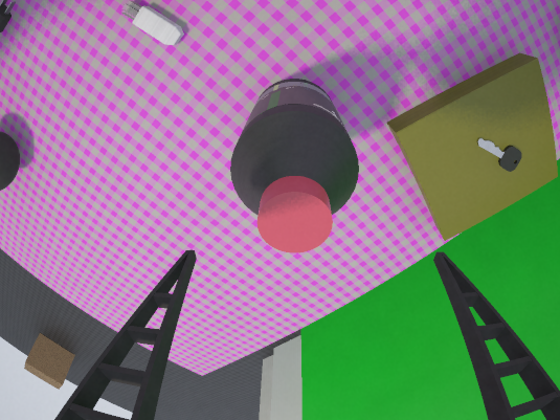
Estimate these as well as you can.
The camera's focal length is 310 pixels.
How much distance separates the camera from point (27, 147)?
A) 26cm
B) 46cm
A
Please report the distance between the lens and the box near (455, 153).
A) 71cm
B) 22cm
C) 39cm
B
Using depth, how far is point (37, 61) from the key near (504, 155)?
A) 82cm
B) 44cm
B
